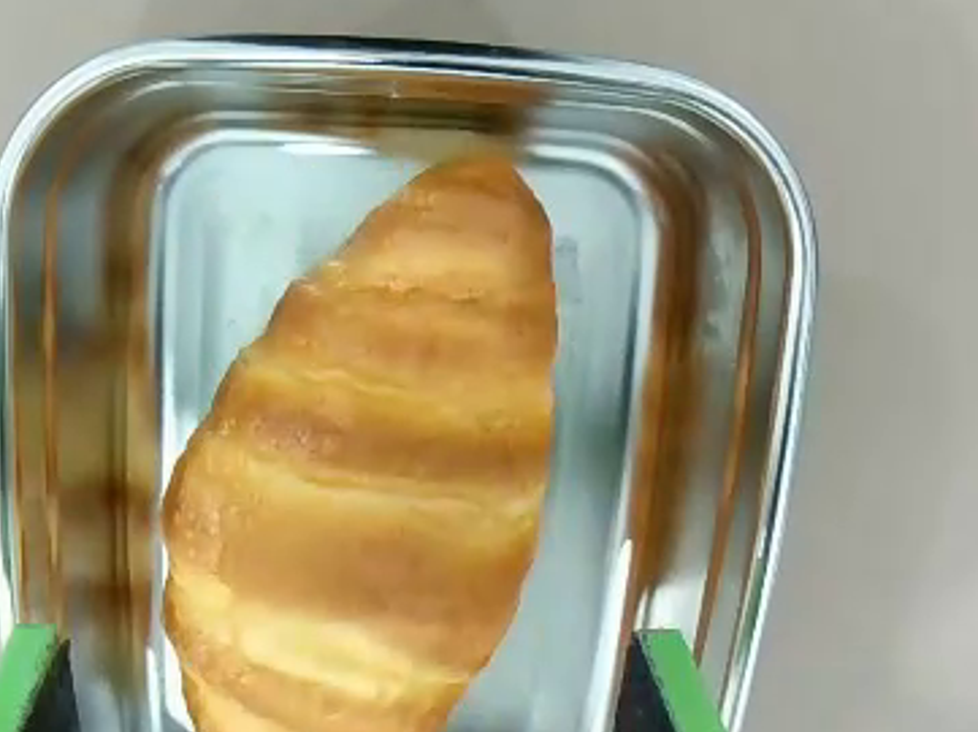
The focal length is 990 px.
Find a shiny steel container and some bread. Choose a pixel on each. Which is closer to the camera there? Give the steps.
Shiny steel container: at (177, 177), depth ~ 19.2 cm
Bread: at (350, 516), depth ~ 16.3 cm
Comparison: 16.3 < 19.2
Closer: bread
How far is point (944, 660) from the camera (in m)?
0.21
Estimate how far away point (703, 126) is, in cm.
14.2
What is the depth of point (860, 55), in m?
0.18
